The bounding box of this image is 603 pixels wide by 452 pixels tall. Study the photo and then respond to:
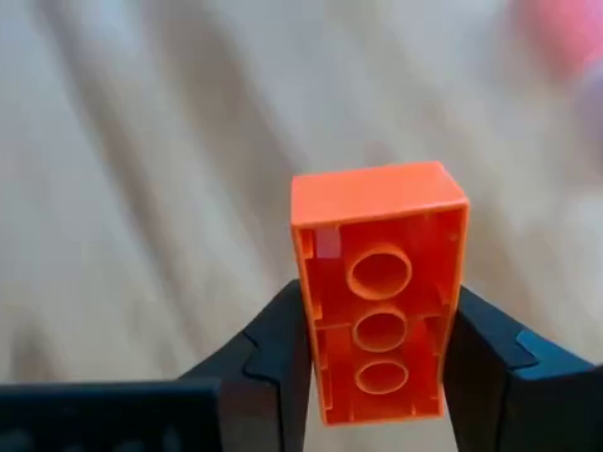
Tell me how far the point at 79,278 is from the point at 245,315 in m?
0.080

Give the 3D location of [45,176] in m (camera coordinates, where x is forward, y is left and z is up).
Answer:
(0.206, 0.124, 0.024)

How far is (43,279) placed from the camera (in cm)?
19.7

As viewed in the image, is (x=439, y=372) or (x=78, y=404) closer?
(x=78, y=404)

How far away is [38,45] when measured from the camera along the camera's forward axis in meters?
0.219

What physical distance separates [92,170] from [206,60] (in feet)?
0.266

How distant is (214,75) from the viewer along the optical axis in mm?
218

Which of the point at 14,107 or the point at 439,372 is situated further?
the point at 14,107

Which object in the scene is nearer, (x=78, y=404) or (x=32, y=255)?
(x=78, y=404)

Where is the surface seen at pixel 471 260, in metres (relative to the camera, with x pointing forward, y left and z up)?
(0.202, -0.087, -0.018)

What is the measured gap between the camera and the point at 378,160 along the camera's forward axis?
0.691 feet

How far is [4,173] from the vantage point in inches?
8.12

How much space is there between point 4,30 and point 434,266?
9.97 inches

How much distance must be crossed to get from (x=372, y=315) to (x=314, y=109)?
0.151 metres

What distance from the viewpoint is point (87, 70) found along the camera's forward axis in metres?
0.217

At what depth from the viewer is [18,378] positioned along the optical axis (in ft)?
0.620

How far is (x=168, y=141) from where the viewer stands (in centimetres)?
21.1
